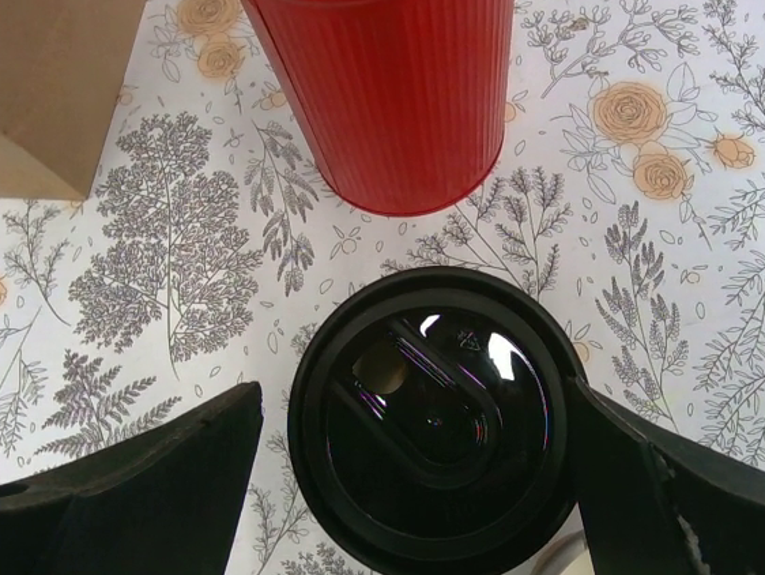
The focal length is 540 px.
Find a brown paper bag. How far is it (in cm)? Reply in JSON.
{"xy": [53, 48], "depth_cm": 26.8}
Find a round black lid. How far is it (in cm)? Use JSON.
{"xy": [429, 412], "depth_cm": 14.5}
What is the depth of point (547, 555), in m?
0.223
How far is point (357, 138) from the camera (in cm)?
22.0
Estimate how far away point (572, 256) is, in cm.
26.4
